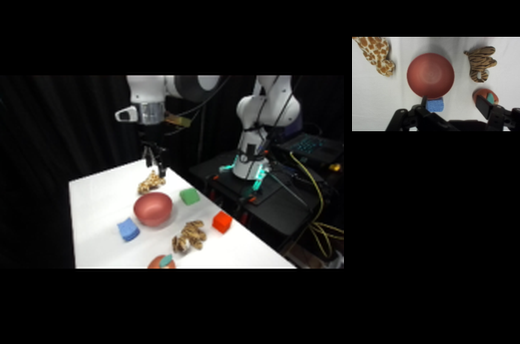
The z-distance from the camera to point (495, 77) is 39.6 centimeters.
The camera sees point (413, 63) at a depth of 32.8 centimeters.
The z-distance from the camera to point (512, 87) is 41.2 centimeters.
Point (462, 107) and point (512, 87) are 24.0 centimeters apart.
